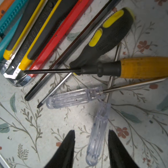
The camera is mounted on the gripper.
Tell me whether the orange-handled screwdriver near (147, 67) is left or right of the end effector. Format: JSON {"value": "right"}
Would the jaws have to travel up or down in the wrist-cam image to be aimed directly at the orange-handled screwdriver near (147, 67)? Format: JSON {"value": "up"}
